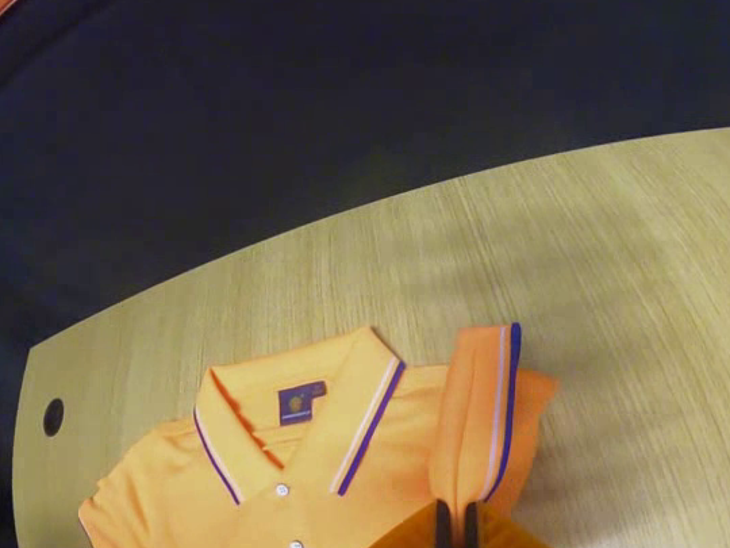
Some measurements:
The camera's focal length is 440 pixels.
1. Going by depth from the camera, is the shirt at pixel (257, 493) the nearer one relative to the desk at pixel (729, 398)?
No.
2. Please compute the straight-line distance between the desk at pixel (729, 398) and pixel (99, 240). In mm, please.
Roughly 559 mm.
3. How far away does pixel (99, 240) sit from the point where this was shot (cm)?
Roughly 39 cm.
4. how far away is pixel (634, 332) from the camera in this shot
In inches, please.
Roughly 10 in.
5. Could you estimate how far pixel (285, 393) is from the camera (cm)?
Roughly 32 cm.
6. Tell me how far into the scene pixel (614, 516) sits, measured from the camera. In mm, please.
Roughly 182 mm.
